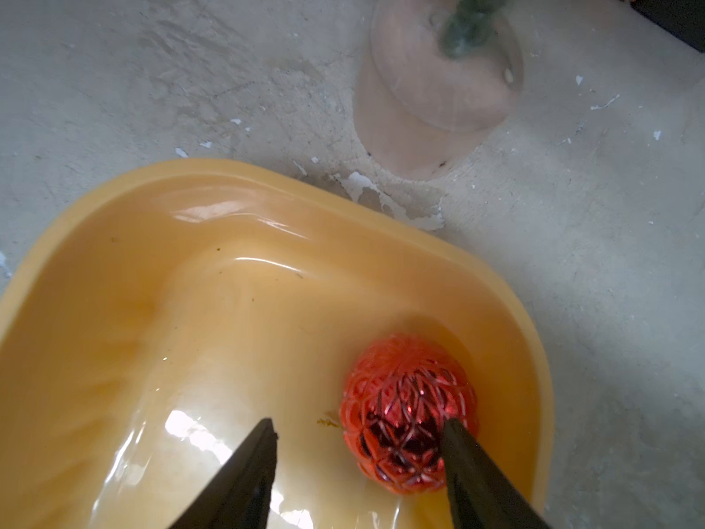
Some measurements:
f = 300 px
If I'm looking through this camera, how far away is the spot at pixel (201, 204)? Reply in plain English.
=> Depth: 4.0 in.
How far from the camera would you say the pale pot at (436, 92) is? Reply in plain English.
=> I'd estimate 5.1 in.
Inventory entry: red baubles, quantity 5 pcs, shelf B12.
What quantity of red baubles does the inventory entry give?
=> 5 pcs
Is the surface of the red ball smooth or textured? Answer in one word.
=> Textured
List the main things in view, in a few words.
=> Yellow tub, red ball, pale pot, dark gripper fingers
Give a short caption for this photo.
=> Gripper over a red ornament in a yellow tub
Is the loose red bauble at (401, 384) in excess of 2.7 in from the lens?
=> Yes
